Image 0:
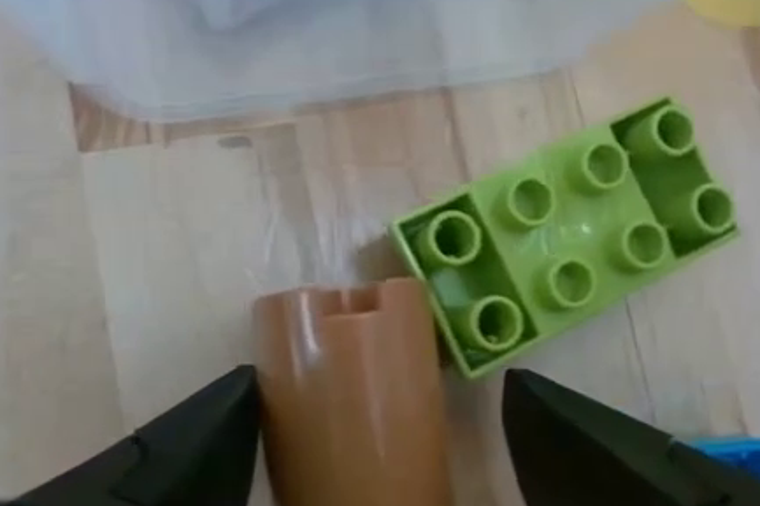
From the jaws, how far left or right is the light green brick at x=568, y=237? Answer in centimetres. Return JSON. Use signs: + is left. {"left_cm": -3}
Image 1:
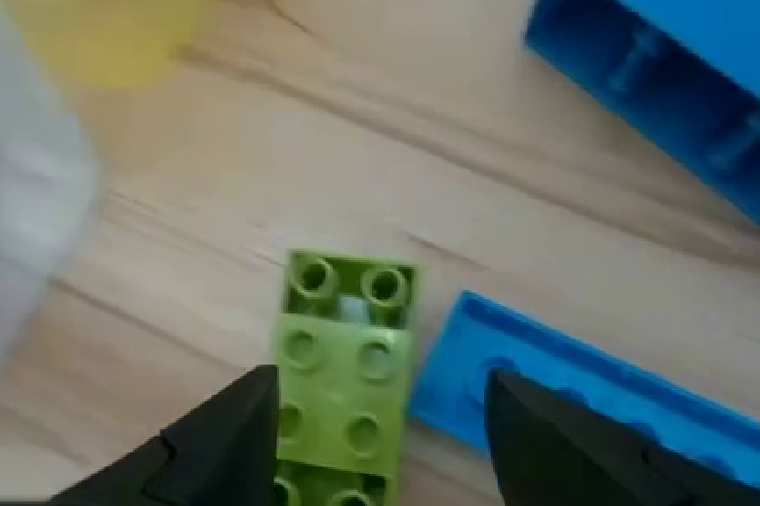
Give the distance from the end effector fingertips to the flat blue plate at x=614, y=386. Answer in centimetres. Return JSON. {"estimate_cm": 6}
